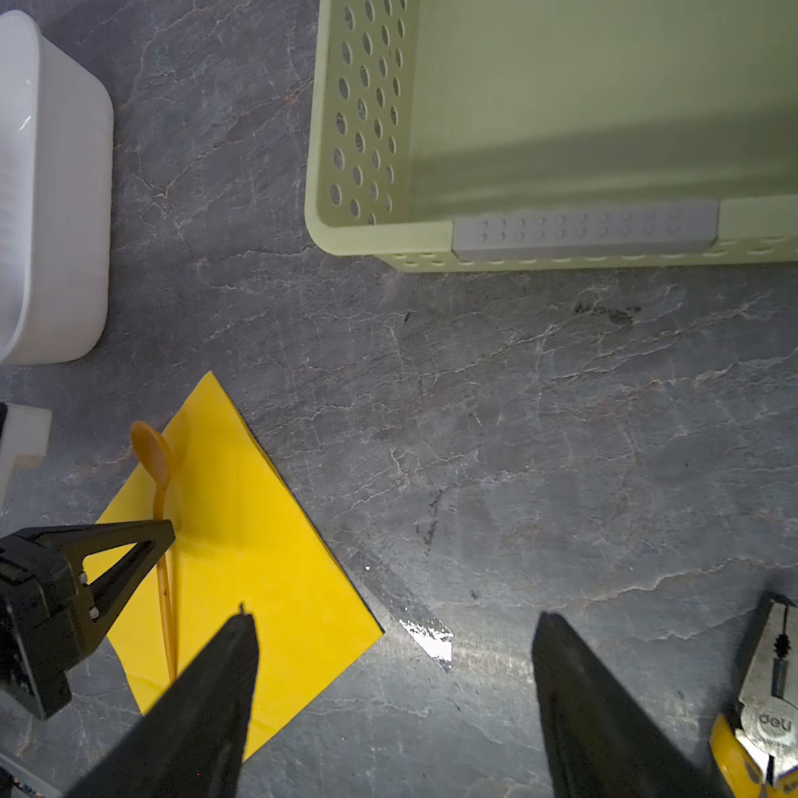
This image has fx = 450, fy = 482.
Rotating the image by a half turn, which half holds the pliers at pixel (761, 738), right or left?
left
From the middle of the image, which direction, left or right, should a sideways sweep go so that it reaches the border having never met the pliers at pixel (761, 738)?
left
